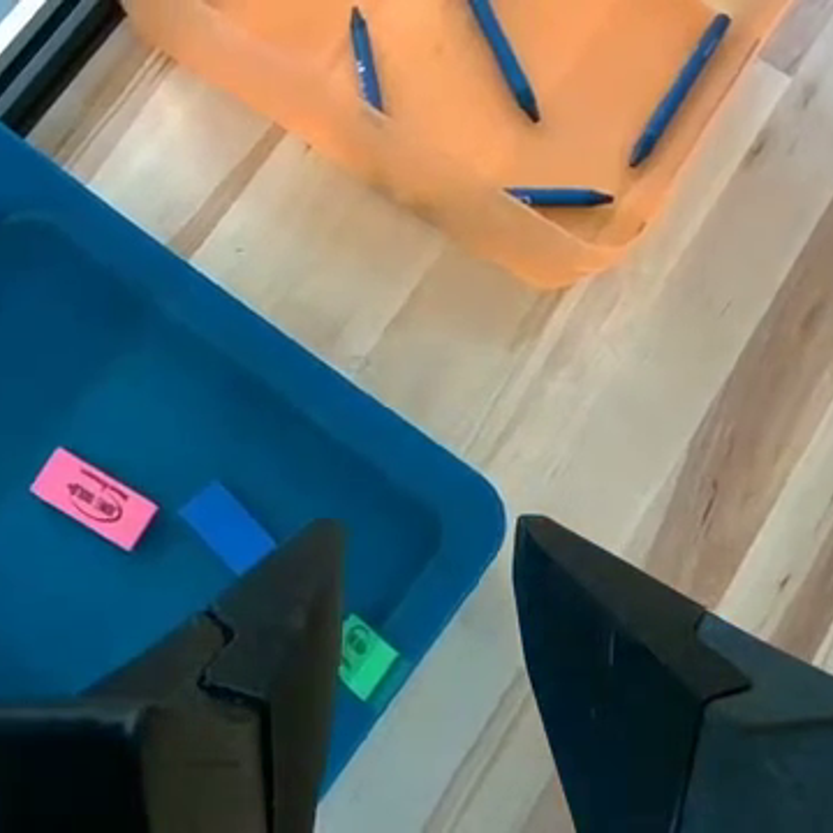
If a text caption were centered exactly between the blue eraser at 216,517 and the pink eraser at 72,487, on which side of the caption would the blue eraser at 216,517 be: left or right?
right

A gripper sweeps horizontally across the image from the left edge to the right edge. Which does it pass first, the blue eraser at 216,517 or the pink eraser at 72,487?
the pink eraser

